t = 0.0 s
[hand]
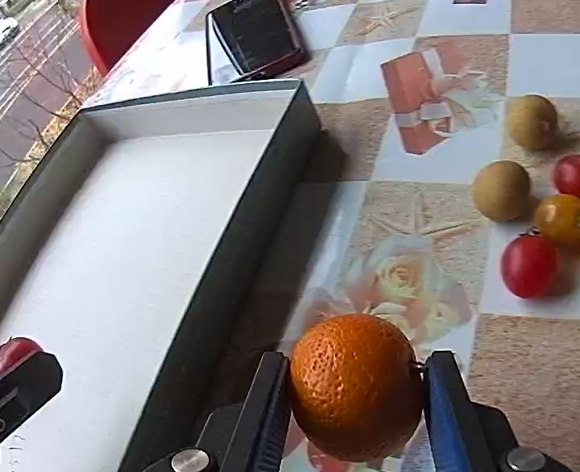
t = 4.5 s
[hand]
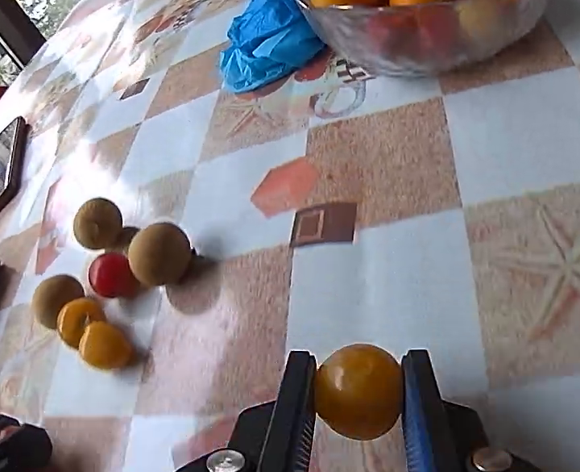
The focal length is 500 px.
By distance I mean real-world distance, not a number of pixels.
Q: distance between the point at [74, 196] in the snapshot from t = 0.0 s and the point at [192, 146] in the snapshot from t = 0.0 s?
Around 0.105 m.
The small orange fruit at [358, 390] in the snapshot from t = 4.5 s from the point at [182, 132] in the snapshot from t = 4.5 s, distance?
I get 0.215 m.
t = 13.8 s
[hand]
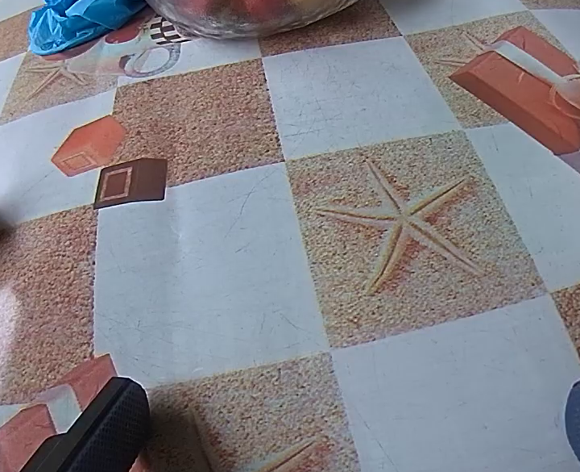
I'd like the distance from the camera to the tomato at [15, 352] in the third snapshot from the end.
Estimated at 0.172 m.
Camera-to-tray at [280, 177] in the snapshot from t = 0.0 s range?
About 0.251 m.
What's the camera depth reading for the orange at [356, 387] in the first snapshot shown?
About 0.104 m from the camera.
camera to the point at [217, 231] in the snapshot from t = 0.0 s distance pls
The depth is 0.265 m.
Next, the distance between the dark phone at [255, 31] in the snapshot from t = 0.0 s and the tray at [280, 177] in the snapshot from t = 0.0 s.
I get 0.194 m.
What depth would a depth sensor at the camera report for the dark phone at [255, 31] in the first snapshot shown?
About 0.385 m.
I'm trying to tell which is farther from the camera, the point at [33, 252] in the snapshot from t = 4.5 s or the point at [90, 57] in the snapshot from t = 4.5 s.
The point at [90, 57] in the snapshot from t = 4.5 s is further.
